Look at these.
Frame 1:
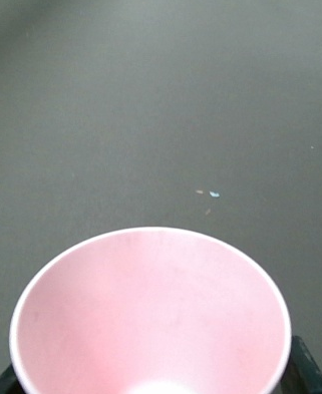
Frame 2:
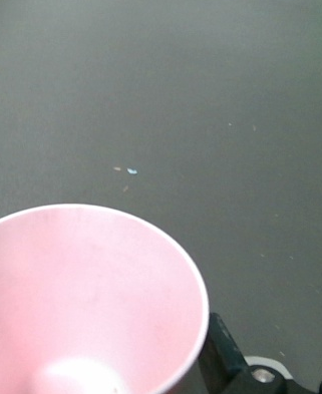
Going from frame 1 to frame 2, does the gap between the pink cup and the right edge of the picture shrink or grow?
grow
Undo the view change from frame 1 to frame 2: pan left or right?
left
